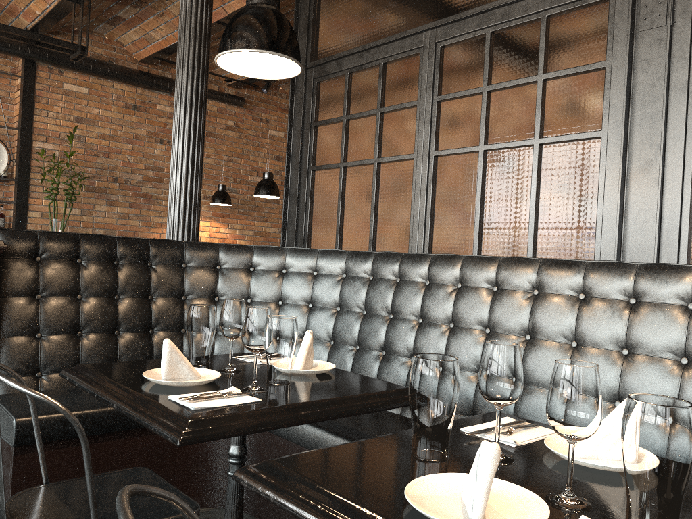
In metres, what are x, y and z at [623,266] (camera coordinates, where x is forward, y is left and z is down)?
(2.07, -0.96, 0.02)

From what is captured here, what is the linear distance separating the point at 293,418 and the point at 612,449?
765 millimetres

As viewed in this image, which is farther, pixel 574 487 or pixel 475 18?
pixel 475 18

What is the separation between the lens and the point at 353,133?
3804 millimetres

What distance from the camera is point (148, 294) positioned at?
3.07 metres

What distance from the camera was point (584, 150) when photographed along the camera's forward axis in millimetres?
2653

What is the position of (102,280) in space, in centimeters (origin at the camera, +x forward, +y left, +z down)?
(291, 118, 10)

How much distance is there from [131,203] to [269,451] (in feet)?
18.7

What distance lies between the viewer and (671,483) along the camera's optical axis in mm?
898

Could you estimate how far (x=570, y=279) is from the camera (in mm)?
2187

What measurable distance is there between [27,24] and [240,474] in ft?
23.0

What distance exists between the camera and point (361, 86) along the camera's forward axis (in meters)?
3.76

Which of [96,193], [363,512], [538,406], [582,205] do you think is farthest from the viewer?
[96,193]

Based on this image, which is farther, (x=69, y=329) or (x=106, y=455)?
(x=69, y=329)

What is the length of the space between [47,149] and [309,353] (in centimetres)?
596

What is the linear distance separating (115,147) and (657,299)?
6.83 metres

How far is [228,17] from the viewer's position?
233 inches

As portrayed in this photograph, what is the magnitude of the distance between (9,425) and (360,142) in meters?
2.43

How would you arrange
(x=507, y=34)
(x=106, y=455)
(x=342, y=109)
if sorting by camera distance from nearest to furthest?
(x=106, y=455), (x=507, y=34), (x=342, y=109)

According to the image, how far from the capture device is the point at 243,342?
1740 millimetres

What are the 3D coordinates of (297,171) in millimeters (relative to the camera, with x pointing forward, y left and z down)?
(4214, 345, -615)

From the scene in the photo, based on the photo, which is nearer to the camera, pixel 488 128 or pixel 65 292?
pixel 65 292

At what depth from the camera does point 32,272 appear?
271cm
